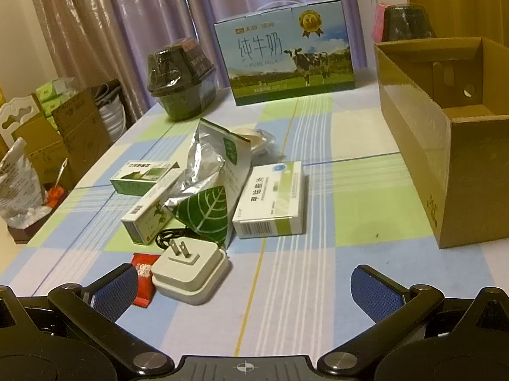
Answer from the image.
Q: The white medicine box seen at (x=271, y=200) width? No need to be exact.
A: around 76 mm
Q: Seen from the camera, which is farther off, the silver foil bag or the open brown cardboard box seen at (x=480, y=131)?
A: the silver foil bag
Q: How far is the narrow white-green box seen at (x=150, y=215) from where the picture was taken? No need to be exact.
A: around 390 mm
